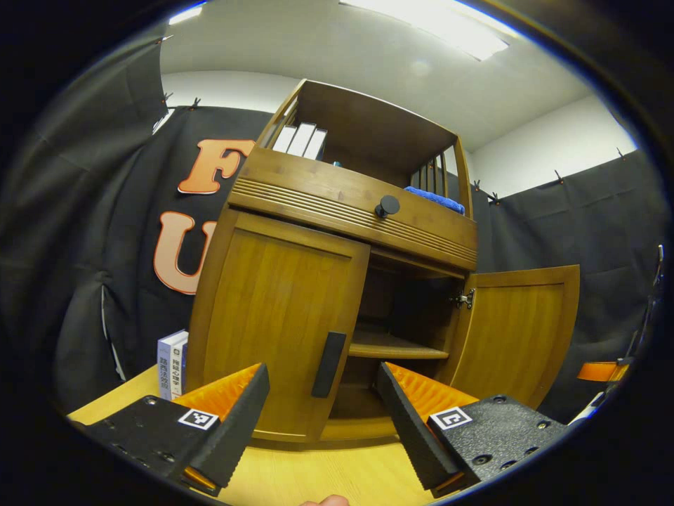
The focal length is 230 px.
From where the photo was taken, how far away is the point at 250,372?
122 millimetres

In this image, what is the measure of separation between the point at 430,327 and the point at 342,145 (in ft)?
2.722

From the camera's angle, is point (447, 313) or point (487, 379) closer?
point (487, 379)

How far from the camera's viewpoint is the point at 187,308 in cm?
68.3

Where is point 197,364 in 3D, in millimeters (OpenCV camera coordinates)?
(-232, 213, 280)

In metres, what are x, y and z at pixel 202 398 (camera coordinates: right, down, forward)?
(-0.068, 0.086, 0.077)

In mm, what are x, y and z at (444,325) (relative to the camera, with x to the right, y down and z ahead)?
(272, 202, 491)

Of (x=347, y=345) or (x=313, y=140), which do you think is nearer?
(x=347, y=345)

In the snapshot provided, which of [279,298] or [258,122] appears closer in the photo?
[279,298]

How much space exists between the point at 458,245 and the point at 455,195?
734mm

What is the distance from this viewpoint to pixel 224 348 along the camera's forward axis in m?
0.305

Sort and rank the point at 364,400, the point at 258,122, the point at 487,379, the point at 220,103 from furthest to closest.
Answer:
the point at 220,103
the point at 258,122
the point at 364,400
the point at 487,379

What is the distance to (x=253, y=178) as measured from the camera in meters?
0.371

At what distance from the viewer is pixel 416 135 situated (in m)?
0.704

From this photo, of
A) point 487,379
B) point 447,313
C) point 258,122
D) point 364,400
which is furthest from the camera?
point 258,122

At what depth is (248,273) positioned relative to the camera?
341mm

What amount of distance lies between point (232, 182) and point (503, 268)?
4.633ft

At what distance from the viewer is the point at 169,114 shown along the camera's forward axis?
71.3cm

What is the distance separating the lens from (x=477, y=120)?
163.5 centimetres

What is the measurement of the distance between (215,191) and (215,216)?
0.117 meters

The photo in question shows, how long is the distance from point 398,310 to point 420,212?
1.377ft

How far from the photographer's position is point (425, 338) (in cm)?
54.5

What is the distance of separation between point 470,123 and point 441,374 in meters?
2.609
